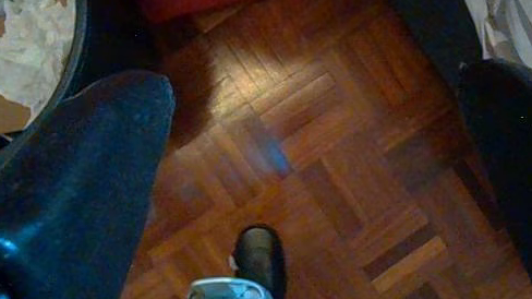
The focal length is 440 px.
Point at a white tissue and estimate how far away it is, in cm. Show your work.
Location: (19, 66)
Edge pixels: (0, 94), (55, 0)
Apparent size = √((55 - 0)² + (94 - 0)²) = 109 px
Actual size ≈ 11.9 cm
Depth = focal length · actual size / apparent size = 440 · 11.9 / 109 = 48.0 cm
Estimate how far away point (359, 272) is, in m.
0.641
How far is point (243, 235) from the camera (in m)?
0.630
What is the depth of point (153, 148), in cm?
8.9
